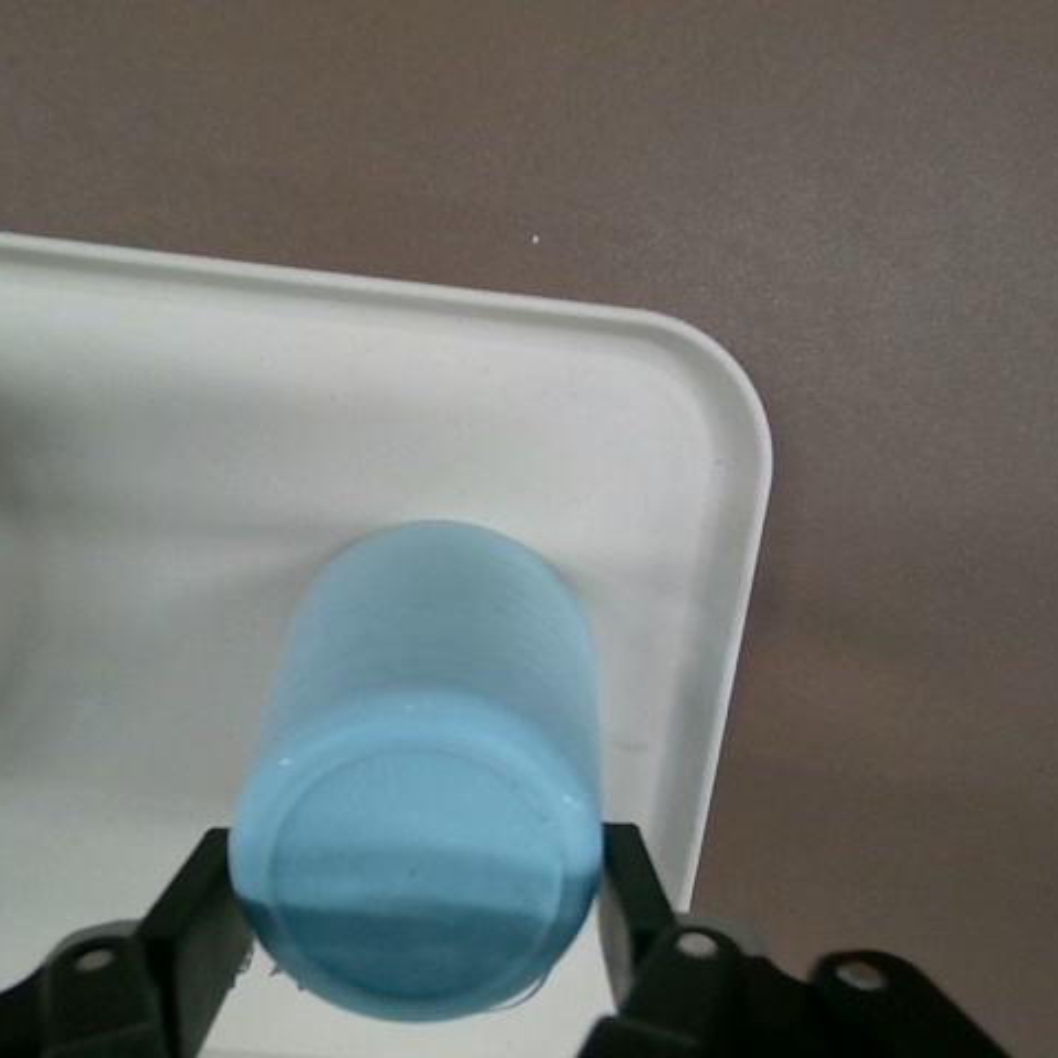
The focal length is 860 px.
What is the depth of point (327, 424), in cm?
19.1
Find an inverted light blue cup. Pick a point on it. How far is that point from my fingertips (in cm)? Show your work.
Where the fingertips would meet: pixel (425, 861), depth ≈ 16.4 cm
Inverted light blue cup: pixel (422, 827), depth ≈ 12.7 cm
Ahead = object depth - fingertip depth = 12.7 - 16.4 = -3.7 cm
Right of the fingertips ≈ 0.2 cm
Down from the fingertips ≈ -1.9 cm
Total distance = √(ahead² + right² + down²) = √((-3.7)² + 0.2² + (-1.9)²) = 4.2 cm
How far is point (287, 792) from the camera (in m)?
0.126
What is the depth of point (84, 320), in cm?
18.5
